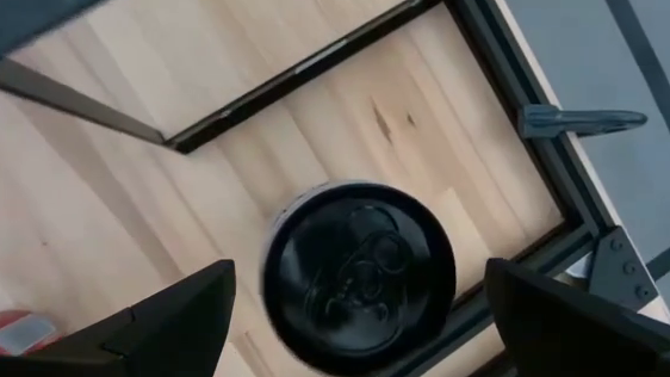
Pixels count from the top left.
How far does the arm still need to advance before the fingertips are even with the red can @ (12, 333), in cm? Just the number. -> 7.7
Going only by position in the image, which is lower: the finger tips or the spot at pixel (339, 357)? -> the spot at pixel (339, 357)
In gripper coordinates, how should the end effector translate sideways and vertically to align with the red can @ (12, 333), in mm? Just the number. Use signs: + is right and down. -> (-186, 84)
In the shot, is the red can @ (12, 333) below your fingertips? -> yes
